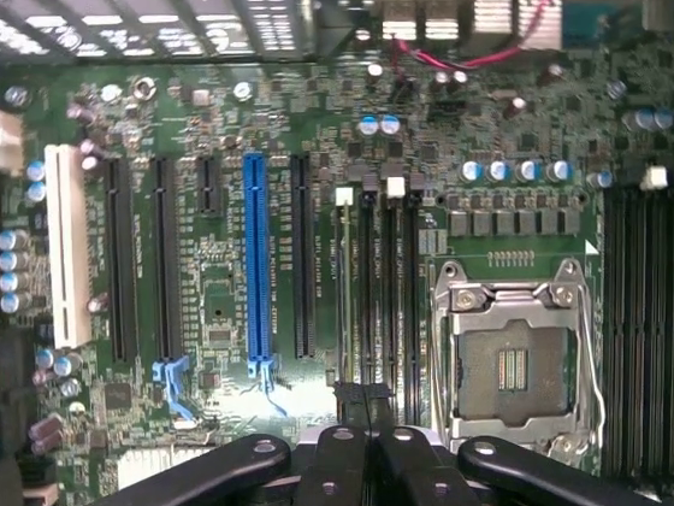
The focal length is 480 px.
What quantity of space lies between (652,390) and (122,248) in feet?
0.83

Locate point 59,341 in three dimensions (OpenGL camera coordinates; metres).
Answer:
(-0.119, -0.038, -0.203)

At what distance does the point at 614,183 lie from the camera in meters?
0.21

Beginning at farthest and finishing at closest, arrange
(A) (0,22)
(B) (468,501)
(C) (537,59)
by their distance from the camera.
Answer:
1. (C) (537,59)
2. (A) (0,22)
3. (B) (468,501)

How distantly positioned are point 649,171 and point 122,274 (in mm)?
236

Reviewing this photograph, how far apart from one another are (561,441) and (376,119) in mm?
173

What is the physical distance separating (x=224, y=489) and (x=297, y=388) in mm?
134

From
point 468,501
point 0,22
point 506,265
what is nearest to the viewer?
point 468,501

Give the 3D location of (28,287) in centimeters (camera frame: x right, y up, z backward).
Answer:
(-14.0, -1.6, -21.5)

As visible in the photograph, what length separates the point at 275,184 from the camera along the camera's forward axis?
216 millimetres

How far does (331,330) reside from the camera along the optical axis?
0.720 ft

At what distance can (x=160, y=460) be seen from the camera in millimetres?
214

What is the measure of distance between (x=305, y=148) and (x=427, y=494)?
16.4 cm

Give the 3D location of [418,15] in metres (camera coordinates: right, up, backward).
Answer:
(0.034, 0.100, -0.198)

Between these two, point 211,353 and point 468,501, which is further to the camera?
point 211,353

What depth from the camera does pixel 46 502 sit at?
0.21 m

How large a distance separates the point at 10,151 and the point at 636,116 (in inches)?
10.85

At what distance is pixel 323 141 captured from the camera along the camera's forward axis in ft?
0.71

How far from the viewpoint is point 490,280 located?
8.64 inches

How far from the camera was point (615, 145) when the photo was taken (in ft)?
0.71

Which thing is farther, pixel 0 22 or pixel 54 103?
pixel 54 103

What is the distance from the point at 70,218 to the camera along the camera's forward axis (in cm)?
20.1
